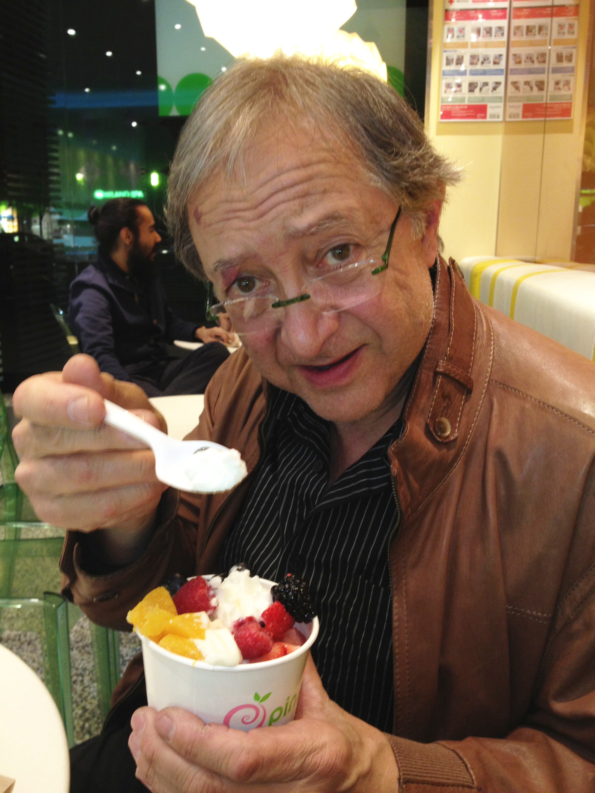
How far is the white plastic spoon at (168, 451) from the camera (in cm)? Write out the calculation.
Edge pixels: (104, 419), (246, 474)
Real size across the view ≈ 8.1 cm
Size in the image = √((246 - 104)² + (474 - 419)²) = 152 px
Focal length ≈ 800 px
Depth = focal length × real size / size in the image = 800 × 8.1 / 152 = 42.6 cm
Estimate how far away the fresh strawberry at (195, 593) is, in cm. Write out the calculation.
Edge pixels: (173, 601), (217, 602)
Real size across the view ≈ 2.4 cm
Size in the image = √((217 - 173)² + (602 - 601)²) = 44 px
Depth = focal length × real size / size in the image = 800 × 2.4 / 44 = 43.6 cm
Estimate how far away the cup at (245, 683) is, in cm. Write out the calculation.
Edge pixels: (141, 650), (318, 633)
Real size across the view ≈ 9.6 cm
Size in the image = √((318 - 141)² + (650 - 633)²) = 178 px
Depth = focal length × real size / size in the image = 800 × 9.6 / 178 = 43.1 cm
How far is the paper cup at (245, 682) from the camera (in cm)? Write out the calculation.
Edge pixels: (142, 653), (316, 638)
Real size across the view ≈ 9.5 cm
Size in the image = √((316 - 142)² + (653 - 638)²) = 175 px
Depth = focal length × real size / size in the image = 800 × 9.5 / 175 = 43.4 cm
